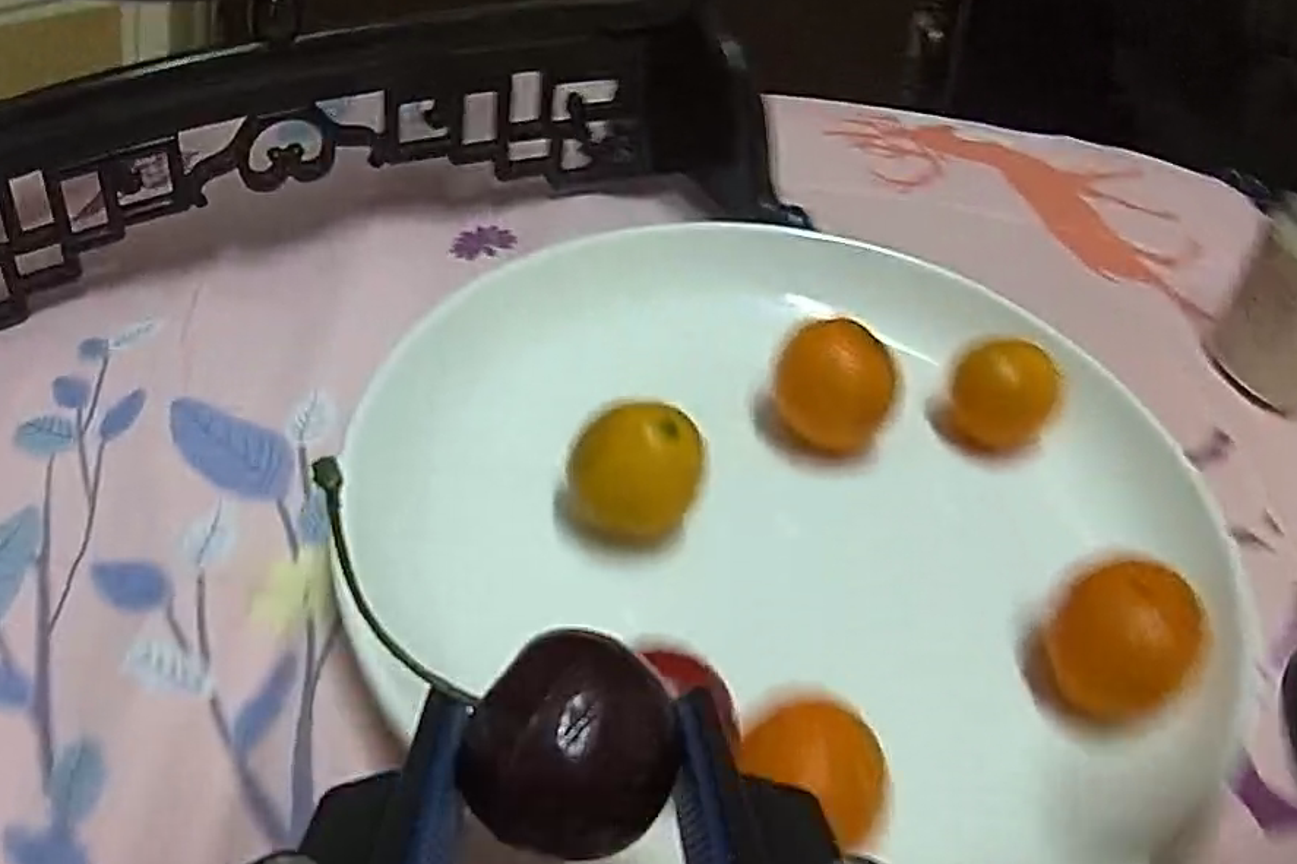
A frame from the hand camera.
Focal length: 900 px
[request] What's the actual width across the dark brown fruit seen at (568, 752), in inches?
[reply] ~1 inch
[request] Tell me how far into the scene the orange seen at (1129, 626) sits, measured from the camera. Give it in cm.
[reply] ~19 centimeters
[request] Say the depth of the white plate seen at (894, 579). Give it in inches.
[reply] ~9 inches
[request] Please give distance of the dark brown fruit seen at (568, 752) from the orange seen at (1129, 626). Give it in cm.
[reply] ~16 centimeters
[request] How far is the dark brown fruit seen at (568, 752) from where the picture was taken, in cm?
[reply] ~10 centimeters
